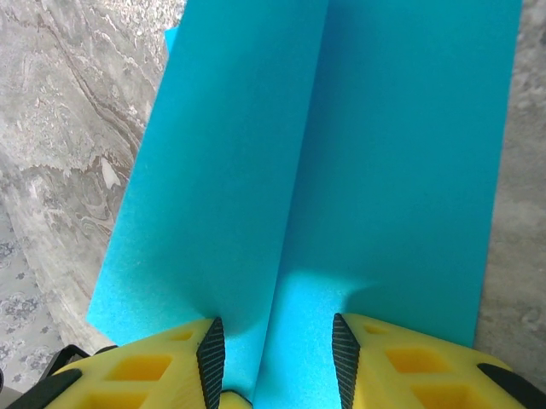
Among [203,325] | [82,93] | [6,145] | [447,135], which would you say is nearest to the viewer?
[447,135]

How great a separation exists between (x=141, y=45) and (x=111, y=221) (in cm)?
12.1

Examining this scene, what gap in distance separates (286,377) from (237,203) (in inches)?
2.38

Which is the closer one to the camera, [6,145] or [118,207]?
[118,207]

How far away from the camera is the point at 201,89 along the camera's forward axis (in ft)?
0.258

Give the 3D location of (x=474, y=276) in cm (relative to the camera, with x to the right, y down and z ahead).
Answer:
(3.9, 1.4, 6.5)

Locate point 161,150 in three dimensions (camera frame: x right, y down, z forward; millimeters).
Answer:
(-27, -13, 80)

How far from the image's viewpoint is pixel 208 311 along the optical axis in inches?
3.52

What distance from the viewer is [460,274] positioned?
0.066 meters

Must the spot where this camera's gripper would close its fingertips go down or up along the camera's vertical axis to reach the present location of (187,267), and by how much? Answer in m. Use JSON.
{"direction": "up", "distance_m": 0.019}

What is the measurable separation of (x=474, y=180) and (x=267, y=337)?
73 millimetres

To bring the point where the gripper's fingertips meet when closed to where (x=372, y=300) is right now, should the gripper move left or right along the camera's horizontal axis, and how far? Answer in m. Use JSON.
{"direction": "right", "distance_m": 0.022}

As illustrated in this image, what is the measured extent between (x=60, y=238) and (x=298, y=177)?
327 mm

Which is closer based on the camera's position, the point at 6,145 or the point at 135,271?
the point at 135,271

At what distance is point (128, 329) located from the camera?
0.092 m

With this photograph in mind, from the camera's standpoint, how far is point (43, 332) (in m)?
0.641

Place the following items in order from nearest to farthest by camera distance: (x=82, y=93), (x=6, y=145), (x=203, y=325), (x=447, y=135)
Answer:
(x=447, y=135) < (x=203, y=325) < (x=82, y=93) < (x=6, y=145)

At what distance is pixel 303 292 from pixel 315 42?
0.061 meters

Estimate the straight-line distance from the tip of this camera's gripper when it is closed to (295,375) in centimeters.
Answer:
2.0

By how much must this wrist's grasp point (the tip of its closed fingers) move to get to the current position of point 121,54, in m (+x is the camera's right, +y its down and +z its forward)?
(-0.062, -0.096, 0.039)

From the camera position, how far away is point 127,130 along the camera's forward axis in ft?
0.496

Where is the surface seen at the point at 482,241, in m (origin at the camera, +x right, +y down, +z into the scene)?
(0.040, 0.007, 0.063)

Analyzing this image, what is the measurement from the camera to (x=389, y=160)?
0.225 feet

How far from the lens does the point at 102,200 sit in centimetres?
20.5

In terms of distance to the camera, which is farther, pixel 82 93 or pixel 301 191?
pixel 82 93

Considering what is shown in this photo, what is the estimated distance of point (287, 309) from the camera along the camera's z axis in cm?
9.4
